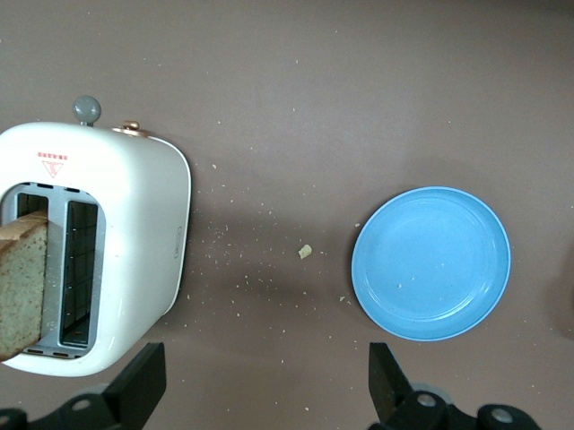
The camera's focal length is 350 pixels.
Cropping away the half of the image without the toaster, which half would be kept, left or right?
Answer: Left
Would a small leftward step of the gripper, as seen by the wrist camera, shrink its side-to-side gap to the toaster?
Answer: Yes
